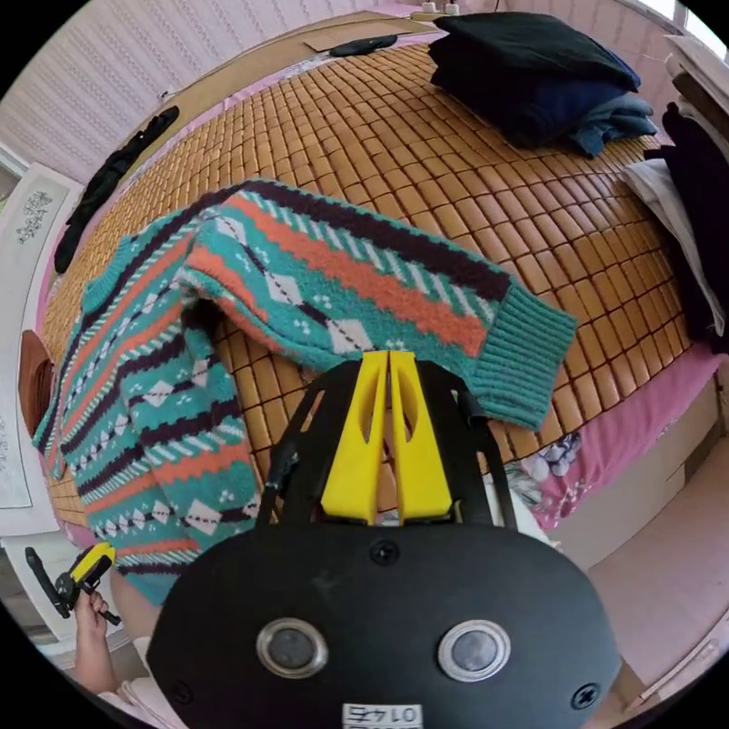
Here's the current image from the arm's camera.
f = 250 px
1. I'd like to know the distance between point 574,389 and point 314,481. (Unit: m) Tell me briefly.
As the crow flies, point 574,389 to point 314,481 is 0.216 m.
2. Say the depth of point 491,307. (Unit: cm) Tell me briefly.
From the lens, point 491,307 is about 18.8 cm away.
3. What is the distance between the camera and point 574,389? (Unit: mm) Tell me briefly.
Looking through the camera, point 574,389 is about 168 mm away.
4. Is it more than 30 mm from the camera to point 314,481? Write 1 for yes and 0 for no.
1
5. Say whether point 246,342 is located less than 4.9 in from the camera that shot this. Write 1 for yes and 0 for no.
0
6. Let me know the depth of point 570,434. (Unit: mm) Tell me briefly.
Looking through the camera, point 570,434 is about 169 mm away.
